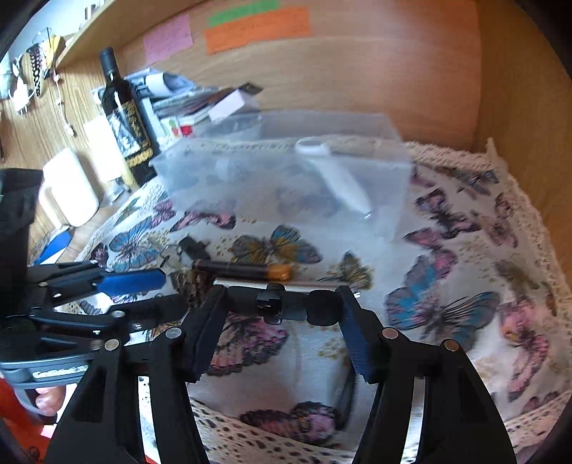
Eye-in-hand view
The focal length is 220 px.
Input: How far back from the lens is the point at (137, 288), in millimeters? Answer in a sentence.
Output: In camera coordinates, the point at (137, 288) has a depth of 143 millimeters.
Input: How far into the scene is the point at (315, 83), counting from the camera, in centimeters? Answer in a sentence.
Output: In camera coordinates, the point at (315, 83) has a depth of 32.1 centimeters.
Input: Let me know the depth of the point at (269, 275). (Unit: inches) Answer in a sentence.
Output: In camera coordinates, the point at (269, 275) has a depth of 6.0 inches.
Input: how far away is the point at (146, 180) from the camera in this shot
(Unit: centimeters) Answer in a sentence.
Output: In this image, the depth of the point at (146, 180) is roughly 34.3 centimeters.
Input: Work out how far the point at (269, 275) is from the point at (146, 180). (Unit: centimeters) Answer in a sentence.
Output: The segment joining the point at (269, 275) and the point at (146, 180) has a length of 33.4 centimeters.
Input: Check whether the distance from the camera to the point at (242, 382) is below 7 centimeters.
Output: No.
